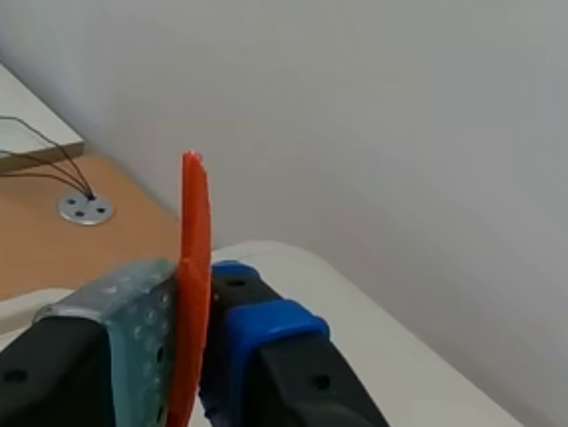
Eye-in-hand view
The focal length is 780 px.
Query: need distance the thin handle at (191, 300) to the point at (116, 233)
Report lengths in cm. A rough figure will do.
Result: 94 centimetres.
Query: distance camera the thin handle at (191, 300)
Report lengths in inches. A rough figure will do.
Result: 5 inches.
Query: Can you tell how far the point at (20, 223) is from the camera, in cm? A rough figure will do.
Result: 100 centimetres.
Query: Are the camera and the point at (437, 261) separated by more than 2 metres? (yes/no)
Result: No.
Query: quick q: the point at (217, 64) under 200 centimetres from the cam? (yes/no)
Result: Yes.
